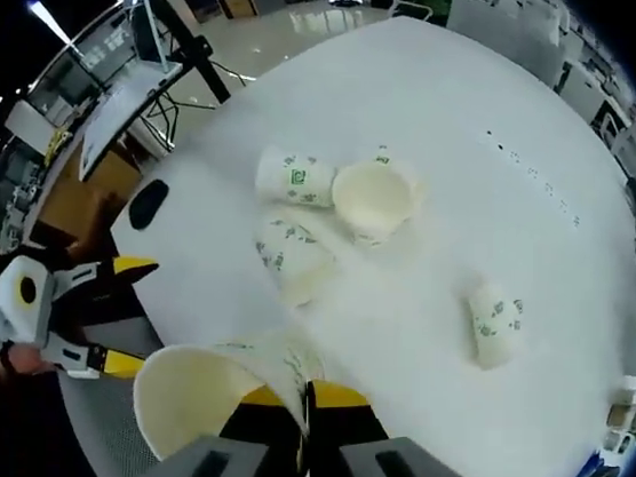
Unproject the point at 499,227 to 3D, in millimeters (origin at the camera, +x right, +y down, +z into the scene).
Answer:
(248, -23, 261)

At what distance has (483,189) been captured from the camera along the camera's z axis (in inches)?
11.17

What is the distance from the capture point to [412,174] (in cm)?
22.4

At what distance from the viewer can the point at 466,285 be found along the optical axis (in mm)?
243

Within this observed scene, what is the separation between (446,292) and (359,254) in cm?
11.3

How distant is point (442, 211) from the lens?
281 mm

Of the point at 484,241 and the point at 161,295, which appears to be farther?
the point at 161,295

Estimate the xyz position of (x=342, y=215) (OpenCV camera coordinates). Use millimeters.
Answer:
(21, -20, 207)

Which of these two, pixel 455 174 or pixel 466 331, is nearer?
pixel 466 331

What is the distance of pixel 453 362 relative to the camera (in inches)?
8.40

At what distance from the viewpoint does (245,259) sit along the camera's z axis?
297 mm

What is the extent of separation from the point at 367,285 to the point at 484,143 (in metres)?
0.32

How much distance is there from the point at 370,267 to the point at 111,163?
187.1 cm

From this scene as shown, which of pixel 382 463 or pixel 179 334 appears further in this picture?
pixel 179 334

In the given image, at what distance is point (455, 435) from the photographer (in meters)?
0.17

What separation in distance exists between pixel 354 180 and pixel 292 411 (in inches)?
7.64

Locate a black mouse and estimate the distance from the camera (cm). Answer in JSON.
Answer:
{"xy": [149, 216], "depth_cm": 34.9}

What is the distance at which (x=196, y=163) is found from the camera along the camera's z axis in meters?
0.39
